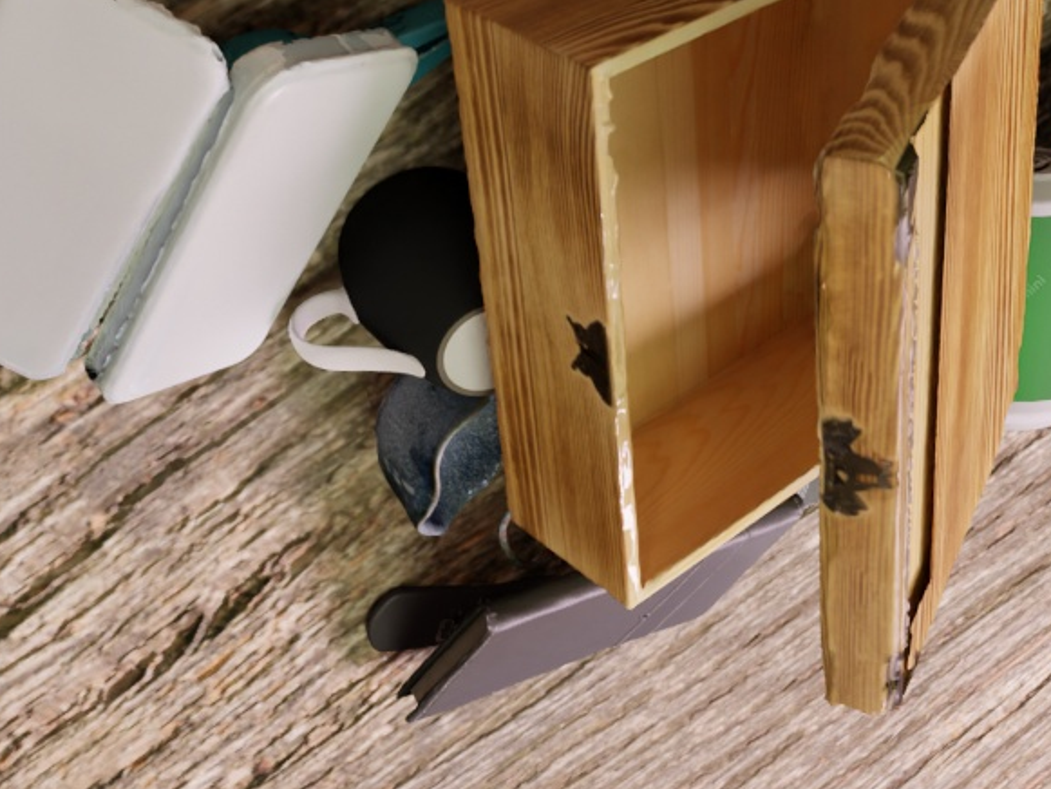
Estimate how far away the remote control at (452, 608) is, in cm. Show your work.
Opposite edges: (368, 610), (542, 580)
Physical size across the view ≈ 10.3 cm
Size in the image = sqrt((542 - 368)^2 + (610 - 580)^2) = 177 px
Focal length ≈ 1660 px
Distance = focal length * physical size / size in the image = 1660 * 10.3 / 177 = 96.6 cm
